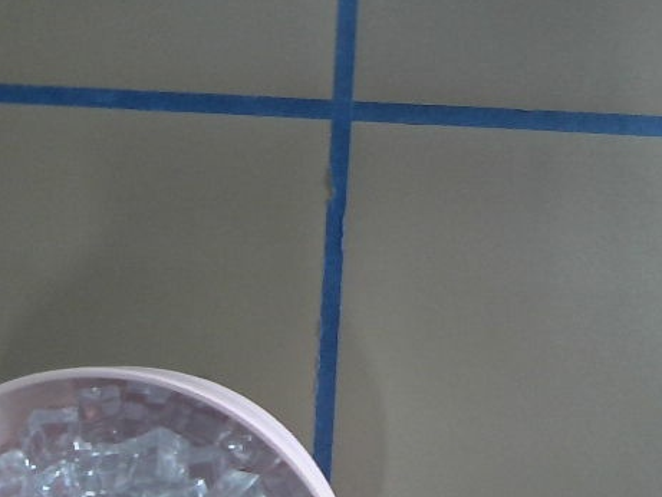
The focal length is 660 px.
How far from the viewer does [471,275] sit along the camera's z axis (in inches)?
13.11

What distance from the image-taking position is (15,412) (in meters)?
0.294

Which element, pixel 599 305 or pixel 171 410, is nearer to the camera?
pixel 171 410

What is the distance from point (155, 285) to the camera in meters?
0.351

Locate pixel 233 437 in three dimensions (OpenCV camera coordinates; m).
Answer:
(-0.041, 0.079, 0.281)

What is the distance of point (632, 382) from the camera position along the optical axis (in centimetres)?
32.6

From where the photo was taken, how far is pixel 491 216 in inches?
13.02

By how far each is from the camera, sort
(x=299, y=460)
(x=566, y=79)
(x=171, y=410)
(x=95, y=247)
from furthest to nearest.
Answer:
1. (x=95, y=247)
2. (x=566, y=79)
3. (x=171, y=410)
4. (x=299, y=460)

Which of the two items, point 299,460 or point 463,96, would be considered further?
point 463,96

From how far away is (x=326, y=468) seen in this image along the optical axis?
1.127 feet

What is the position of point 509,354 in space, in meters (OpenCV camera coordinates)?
(0.090, 0.054, 0.332)

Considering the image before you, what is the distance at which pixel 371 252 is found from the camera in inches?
13.30

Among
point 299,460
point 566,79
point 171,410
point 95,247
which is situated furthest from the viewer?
point 95,247

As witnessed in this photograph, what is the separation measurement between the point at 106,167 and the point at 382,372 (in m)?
0.178

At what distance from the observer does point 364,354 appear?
340 millimetres

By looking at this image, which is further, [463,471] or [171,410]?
[463,471]

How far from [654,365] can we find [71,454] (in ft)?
0.920

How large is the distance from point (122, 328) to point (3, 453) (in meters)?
0.079

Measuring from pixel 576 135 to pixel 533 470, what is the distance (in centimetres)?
17.0

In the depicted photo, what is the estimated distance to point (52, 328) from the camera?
1.172ft

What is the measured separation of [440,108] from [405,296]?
0.097m

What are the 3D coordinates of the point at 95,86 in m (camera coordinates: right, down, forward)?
(-0.121, -0.084, 0.350)

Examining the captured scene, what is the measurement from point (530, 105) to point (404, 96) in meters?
0.063
